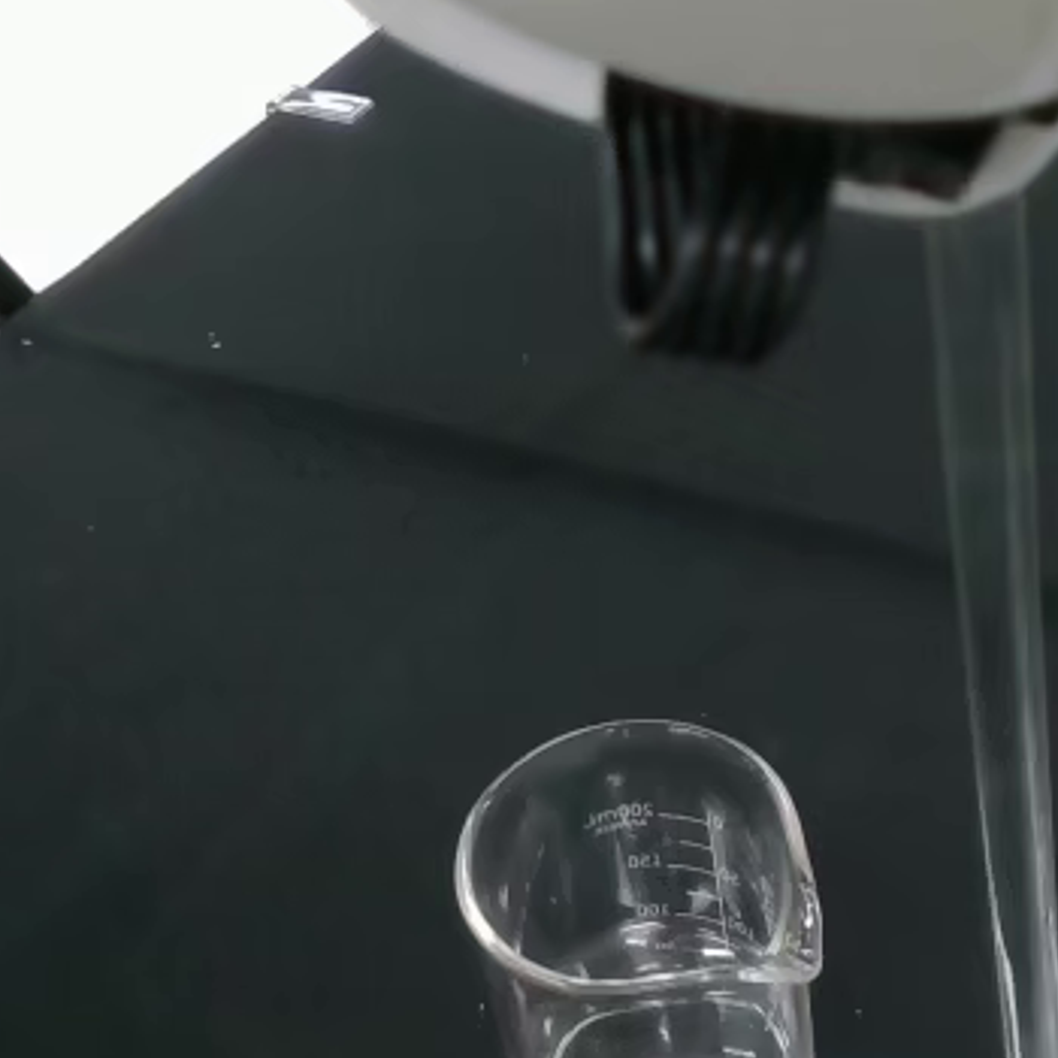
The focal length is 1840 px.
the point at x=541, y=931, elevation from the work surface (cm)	6
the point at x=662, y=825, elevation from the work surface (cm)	7
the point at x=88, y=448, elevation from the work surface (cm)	0
